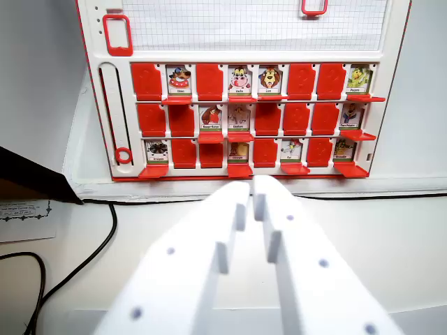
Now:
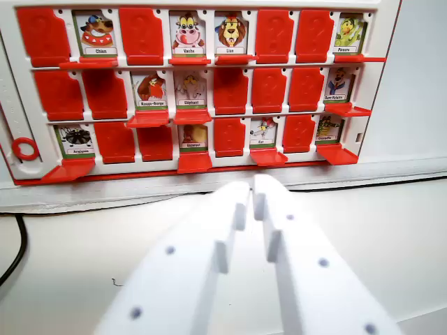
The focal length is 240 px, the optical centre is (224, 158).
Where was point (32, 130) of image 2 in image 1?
[130, 143]
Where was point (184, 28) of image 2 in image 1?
[237, 76]
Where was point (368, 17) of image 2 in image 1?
[373, 67]
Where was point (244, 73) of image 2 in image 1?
[278, 106]
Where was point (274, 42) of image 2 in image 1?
[301, 85]
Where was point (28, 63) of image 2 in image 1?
[135, 98]
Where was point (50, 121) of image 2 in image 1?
[143, 137]
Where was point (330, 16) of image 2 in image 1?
[343, 67]
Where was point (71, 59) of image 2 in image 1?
[162, 96]
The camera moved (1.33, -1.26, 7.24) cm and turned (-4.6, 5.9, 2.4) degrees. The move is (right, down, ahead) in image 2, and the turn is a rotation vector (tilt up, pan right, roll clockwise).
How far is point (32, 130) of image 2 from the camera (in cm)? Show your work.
Match in image 1: (130, 143)
Lens distortion: small
Corrected for the turn = (130, 143) rotated by (4.6, -5.9, -2.4) degrees = (98, 127)
Parallax in x = 98 - 32 = 66 px
Pixels from centre = 98 - 224 = -126 px
Depth = (focal length · move right - pixels from centre · move ahead) / parallax = (240 · 1.33 - (-126) · 7.24) / 66 = (319.2 - (-912.24)) / 66 = 1231.44 / 66 = 18.7 cm
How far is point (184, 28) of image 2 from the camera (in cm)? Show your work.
Match in image 1: (237, 76)
Lens distortion: small
Corrected for the turn = (237, 76) rotated by (4.6, -5.9, -2.4) degrees = (208, 54)
Parallax in y = 54 - 28 = 26 px
Pixels from centre = 54 - 158 = -104 px
Depth = (focal length · move down - pixels from centre · move ahead) / parallax = (240 · (-1.26) - (-104) · 7.24) / 26 = (-302.4 - (-752.96)) / 26 = 450.56 / 26 = 17.3 cm
